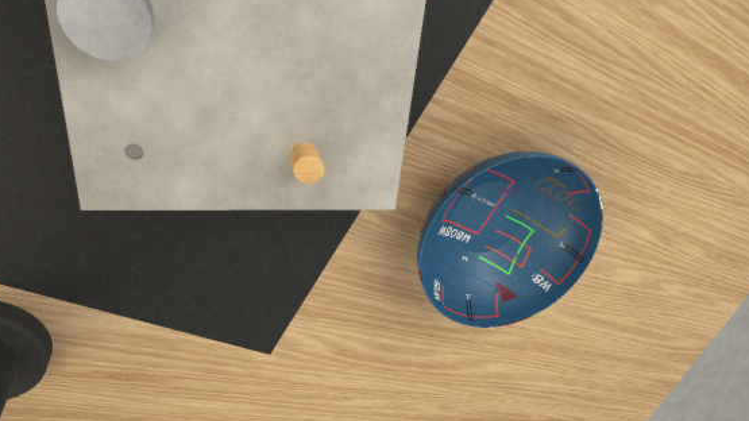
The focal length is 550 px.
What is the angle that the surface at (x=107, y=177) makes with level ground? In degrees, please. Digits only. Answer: 0
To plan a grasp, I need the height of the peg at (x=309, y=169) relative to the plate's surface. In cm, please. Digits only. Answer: 2
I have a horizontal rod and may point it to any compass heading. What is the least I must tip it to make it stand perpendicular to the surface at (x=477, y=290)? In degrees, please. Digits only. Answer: 46
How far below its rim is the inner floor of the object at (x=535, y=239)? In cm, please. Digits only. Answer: 6
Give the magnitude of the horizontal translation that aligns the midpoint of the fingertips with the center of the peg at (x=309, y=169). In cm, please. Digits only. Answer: 6
